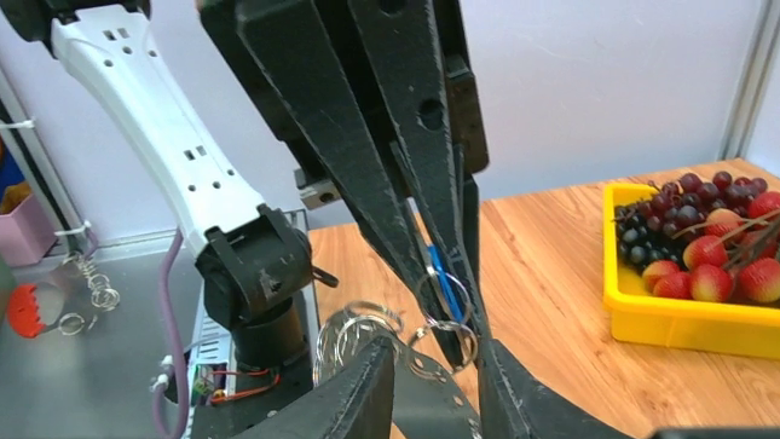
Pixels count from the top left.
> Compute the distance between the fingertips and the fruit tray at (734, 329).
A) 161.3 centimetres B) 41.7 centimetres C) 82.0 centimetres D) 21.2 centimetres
B) 41.7 centimetres
